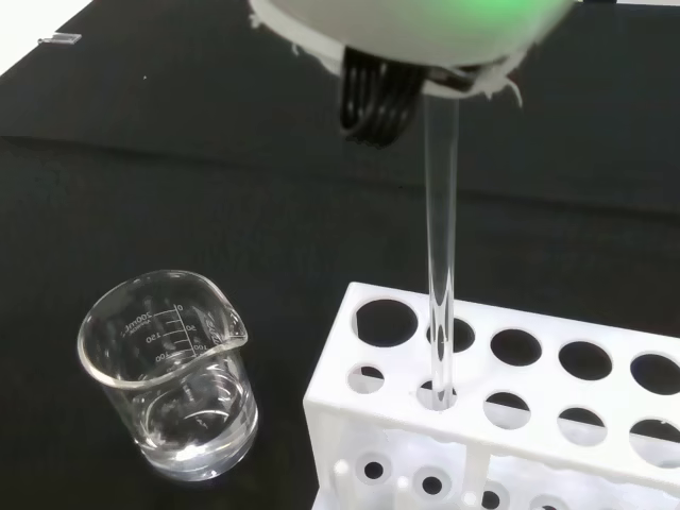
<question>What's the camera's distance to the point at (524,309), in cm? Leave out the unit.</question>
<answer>41.2</answer>
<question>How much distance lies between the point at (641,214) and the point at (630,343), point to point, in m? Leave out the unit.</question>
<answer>0.213</answer>
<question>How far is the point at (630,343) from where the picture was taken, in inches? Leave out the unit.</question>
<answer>11.2</answer>
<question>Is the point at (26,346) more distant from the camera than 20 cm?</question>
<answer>Yes.</answer>
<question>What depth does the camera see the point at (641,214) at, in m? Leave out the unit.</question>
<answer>0.466</answer>
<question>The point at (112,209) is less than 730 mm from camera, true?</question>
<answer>Yes.</answer>
